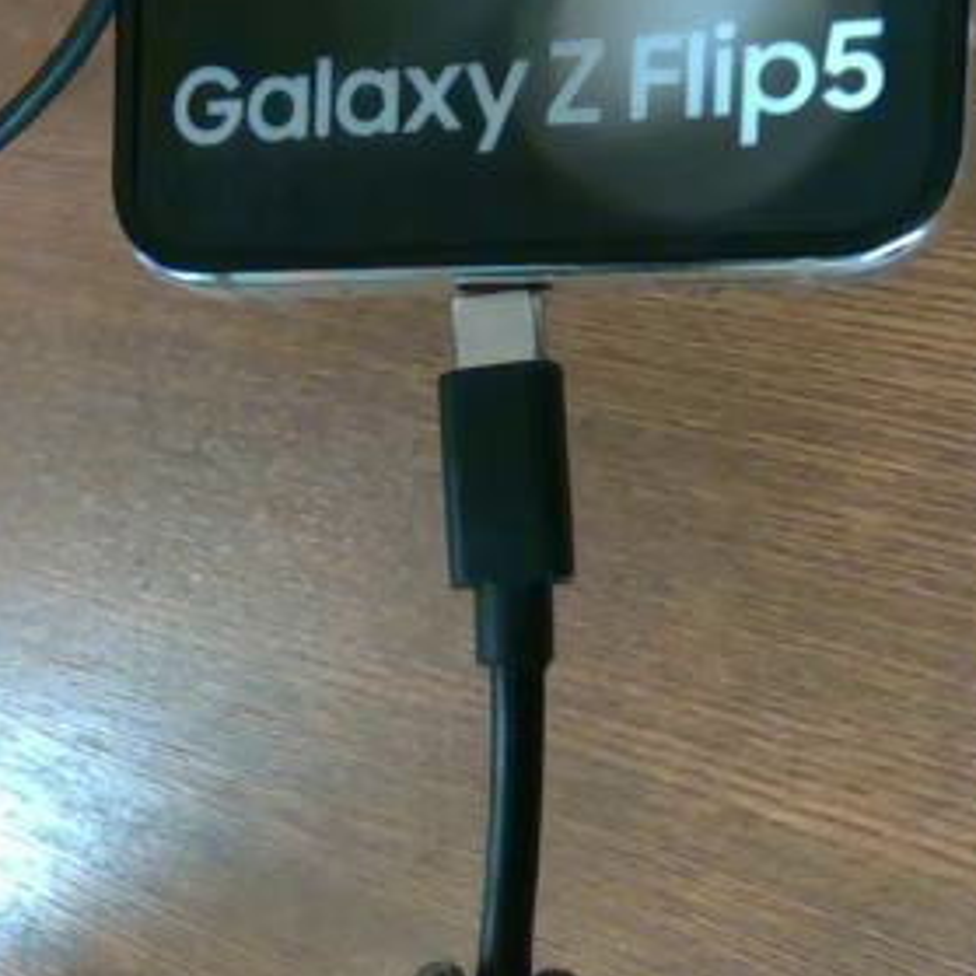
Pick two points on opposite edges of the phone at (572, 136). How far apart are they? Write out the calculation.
Actual size ≈ 6.7 cm
Edge pixels: (117, 136), (963, 136)
Size in pixels = 963 − 117 = 846 px
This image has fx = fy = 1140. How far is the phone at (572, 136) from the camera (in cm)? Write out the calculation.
Distance from the camera = focal length × actual size ÷ size in pixels = 1140 × 6.7 ÷ 846 = 9.0 cm
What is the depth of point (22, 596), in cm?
28.3
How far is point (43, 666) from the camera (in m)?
0.278
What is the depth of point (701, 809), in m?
0.217
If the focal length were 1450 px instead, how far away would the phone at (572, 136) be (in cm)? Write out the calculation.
Distance from the camera = focal length × actual size ÷ size in pixels = 1450 × 6.7 ÷ 846 = 11.5 cm
